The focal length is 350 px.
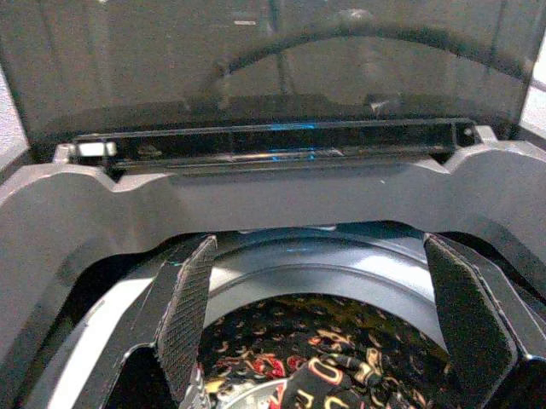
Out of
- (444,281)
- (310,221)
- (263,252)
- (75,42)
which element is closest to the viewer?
(444,281)

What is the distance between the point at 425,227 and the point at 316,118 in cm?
14.5

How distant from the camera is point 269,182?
280 mm

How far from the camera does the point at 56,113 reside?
25.6cm

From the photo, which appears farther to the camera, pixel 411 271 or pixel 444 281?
pixel 411 271

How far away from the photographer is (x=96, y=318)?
278 millimetres

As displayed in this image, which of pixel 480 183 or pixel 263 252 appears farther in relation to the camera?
pixel 263 252

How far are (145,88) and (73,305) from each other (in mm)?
183

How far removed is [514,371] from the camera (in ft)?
0.210

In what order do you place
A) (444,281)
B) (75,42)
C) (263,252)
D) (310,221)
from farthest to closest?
(263,252), (310,221), (75,42), (444,281)

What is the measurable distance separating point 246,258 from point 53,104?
22.5 centimetres

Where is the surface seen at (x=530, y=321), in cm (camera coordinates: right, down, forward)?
(5.1, 2.4, 6.9)

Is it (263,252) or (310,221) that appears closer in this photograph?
(310,221)

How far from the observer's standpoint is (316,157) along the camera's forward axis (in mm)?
279

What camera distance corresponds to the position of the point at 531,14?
25.4cm

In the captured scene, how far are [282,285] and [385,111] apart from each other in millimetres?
220

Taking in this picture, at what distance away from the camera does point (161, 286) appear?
80 millimetres

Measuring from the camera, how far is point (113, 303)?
0.287 meters

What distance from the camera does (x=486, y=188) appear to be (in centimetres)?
28.2

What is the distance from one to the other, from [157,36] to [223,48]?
4.6 cm

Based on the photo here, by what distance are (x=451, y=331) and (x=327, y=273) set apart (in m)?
0.307

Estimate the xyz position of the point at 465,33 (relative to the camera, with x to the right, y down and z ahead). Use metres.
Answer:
(0.146, -0.130, 0.261)

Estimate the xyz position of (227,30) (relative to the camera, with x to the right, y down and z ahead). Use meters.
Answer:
(-0.034, -0.125, 0.248)
